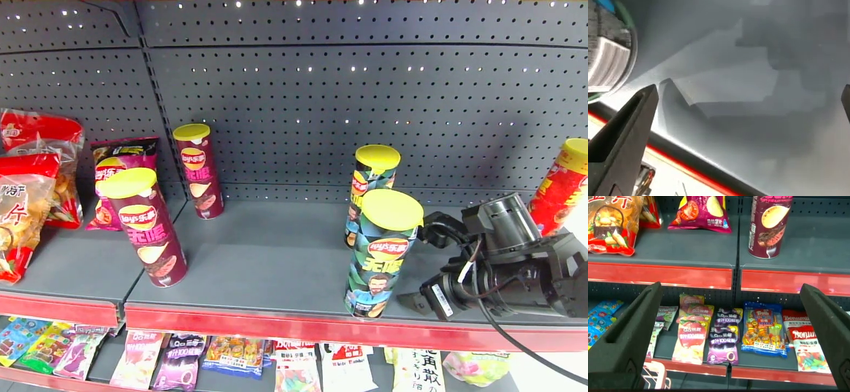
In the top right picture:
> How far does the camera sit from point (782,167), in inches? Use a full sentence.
In this image, the depth of point (782,167) is roughly 6 in.
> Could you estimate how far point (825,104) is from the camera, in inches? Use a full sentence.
Along the camera's viewing axis, point (825,104) is 6 in out.
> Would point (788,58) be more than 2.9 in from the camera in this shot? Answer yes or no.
yes
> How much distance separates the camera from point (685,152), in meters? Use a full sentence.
From the viewpoint of this photo, point (685,152) is 0.15 m away.
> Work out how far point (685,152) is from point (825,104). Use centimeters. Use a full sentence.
The vector from point (685,152) to point (825,104) has a length of 9 cm.
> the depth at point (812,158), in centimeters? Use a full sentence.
Point (812,158) has a depth from the camera of 15 cm.
